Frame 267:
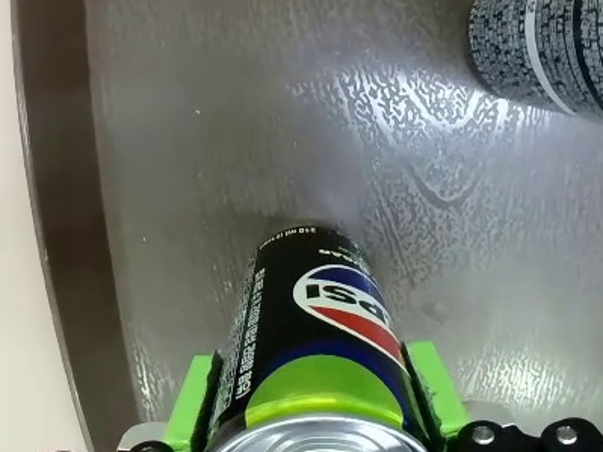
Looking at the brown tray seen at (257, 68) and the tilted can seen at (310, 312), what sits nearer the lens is the tilted can.
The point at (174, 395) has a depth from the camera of 0.232m.
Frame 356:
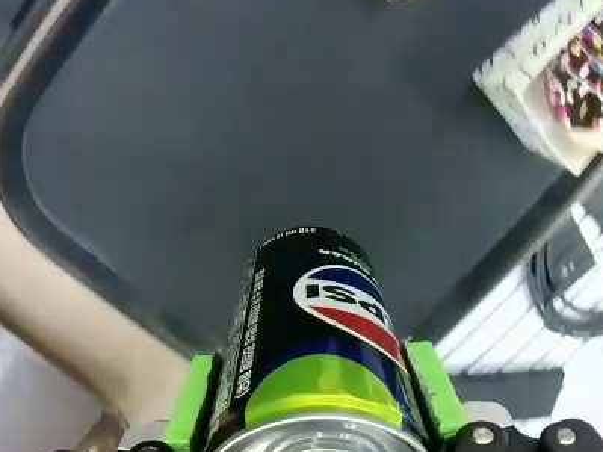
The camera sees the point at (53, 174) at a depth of 0.267m.
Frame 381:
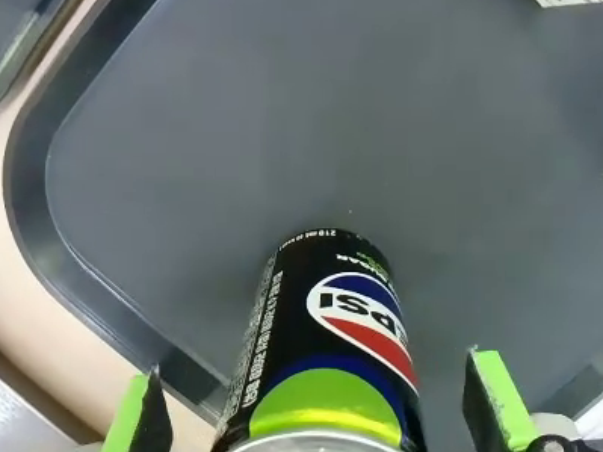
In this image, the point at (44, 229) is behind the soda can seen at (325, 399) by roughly 0.101m.
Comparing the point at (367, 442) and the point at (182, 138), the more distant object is the point at (182, 138).
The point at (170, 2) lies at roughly 0.181m from the camera.
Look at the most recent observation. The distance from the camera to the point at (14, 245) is 0.218m.
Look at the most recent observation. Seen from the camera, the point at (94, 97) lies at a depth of 0.193m.
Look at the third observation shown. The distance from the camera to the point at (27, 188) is 0.200m.
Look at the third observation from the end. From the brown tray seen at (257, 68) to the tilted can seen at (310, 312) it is 0.096m.
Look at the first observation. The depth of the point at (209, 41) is 0.184m.
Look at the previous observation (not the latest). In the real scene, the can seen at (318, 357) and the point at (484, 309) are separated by 0.428m, point to point.
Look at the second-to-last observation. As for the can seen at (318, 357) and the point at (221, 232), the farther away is the point at (221, 232).
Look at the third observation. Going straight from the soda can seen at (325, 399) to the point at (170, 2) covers 0.147m.
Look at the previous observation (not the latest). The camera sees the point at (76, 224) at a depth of 0.277m.
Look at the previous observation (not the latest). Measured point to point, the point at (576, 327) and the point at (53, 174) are 0.484m apart.
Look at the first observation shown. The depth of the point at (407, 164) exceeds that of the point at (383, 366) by 0.084m.
